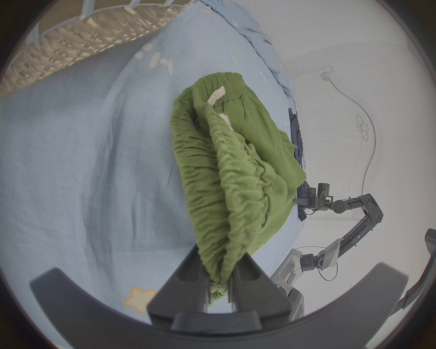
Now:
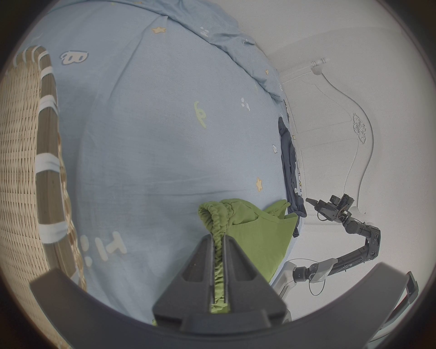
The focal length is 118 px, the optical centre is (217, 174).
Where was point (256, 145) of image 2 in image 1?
[271, 106]
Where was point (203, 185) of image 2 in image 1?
hidden
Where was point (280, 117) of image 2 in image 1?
[290, 108]
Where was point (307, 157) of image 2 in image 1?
[313, 152]
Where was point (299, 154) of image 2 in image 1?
[305, 149]
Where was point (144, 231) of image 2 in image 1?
[192, 78]
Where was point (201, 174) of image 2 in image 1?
hidden
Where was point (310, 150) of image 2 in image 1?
[316, 146]
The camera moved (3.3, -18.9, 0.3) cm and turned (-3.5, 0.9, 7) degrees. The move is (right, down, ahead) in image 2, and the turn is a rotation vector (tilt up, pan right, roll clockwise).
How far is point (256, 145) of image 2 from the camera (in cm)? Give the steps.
In image 1: (271, 106)
Lens distortion: too large to triangulate
Estimated depth ≈ 32.9 cm
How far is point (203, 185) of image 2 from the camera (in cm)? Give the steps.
In image 1: hidden, so can't triangulate
Estimated depth ≈ 17.9 cm
